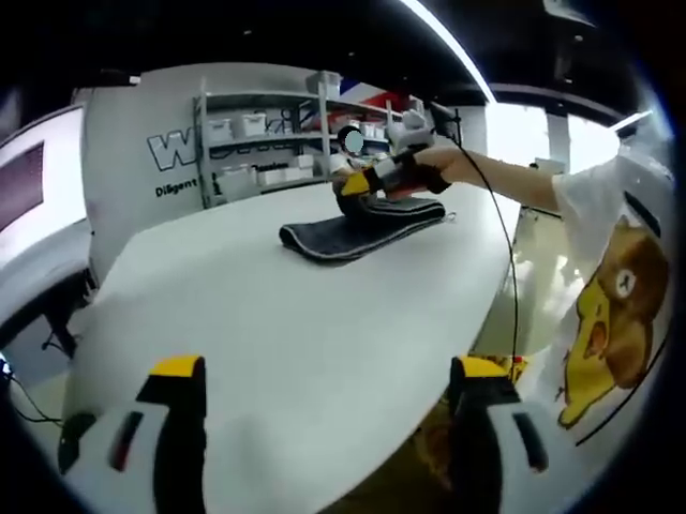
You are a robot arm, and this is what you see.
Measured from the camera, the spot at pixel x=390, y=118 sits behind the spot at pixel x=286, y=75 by 0.87 m.
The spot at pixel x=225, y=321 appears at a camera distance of 0.22 m.
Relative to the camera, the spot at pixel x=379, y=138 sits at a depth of 3.43 m.
